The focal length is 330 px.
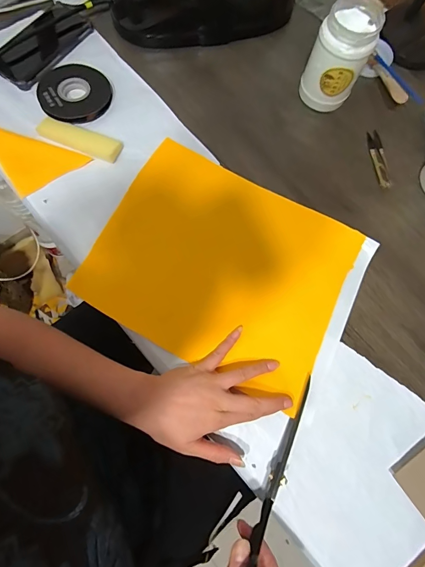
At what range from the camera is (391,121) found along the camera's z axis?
0.52 metres

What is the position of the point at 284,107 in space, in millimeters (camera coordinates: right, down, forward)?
(117, -287, 526)

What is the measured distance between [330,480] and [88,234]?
1.426ft

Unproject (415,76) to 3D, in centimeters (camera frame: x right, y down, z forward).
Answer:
(33.7, -34.4, 54.0)

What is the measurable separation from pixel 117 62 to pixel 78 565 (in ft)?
2.07

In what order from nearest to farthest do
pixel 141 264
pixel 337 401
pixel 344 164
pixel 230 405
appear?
1. pixel 230 405
2. pixel 337 401
3. pixel 141 264
4. pixel 344 164

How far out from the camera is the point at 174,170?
461 millimetres

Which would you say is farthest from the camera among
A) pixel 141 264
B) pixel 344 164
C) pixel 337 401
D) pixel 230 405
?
pixel 344 164

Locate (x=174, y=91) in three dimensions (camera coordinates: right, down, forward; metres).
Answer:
(-0.062, -0.311, 0.519)

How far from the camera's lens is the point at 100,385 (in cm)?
35.7

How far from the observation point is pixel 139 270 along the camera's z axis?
448 mm

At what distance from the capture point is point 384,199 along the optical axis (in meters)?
0.48

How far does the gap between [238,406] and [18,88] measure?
565 millimetres

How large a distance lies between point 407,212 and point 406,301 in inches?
5.42

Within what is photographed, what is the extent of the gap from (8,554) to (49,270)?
3.369ft

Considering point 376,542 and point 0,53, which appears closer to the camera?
point 376,542

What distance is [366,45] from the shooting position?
42.0cm

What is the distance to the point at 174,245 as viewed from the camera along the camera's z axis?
45.4 centimetres

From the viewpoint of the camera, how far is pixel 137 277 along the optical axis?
448 millimetres

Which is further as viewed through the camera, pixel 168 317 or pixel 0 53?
pixel 0 53

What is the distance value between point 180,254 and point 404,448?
366 mm

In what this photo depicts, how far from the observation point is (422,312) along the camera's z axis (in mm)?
440

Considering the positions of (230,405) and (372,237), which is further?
(372,237)
